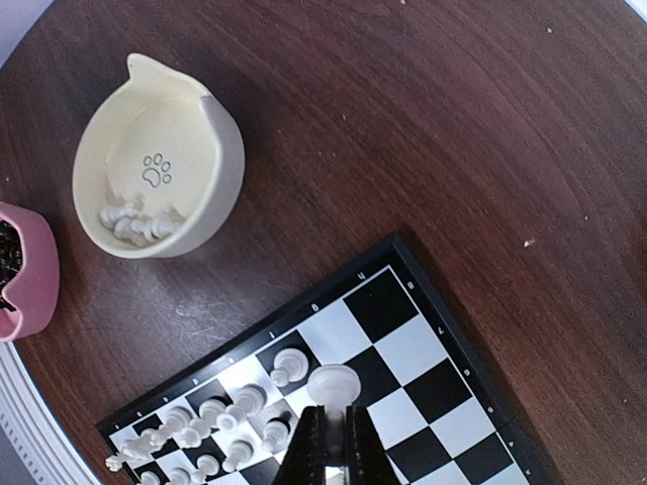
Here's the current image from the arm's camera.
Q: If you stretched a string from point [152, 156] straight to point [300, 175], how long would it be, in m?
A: 0.111 m
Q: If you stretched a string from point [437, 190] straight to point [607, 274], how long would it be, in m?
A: 0.141 m
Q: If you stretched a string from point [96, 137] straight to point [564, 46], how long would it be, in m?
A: 0.372 m
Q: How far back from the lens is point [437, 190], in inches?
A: 8.1 in
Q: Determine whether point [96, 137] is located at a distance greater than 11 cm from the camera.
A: yes
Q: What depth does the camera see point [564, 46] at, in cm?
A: 20.0 cm
